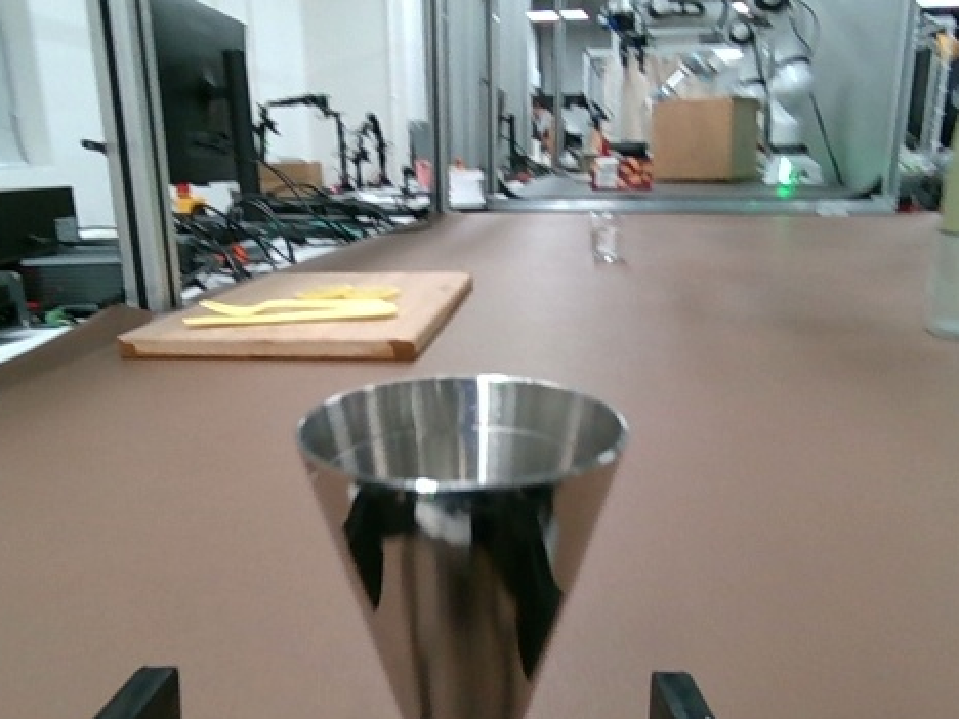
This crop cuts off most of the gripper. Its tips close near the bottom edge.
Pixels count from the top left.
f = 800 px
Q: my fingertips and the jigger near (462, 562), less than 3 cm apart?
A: no
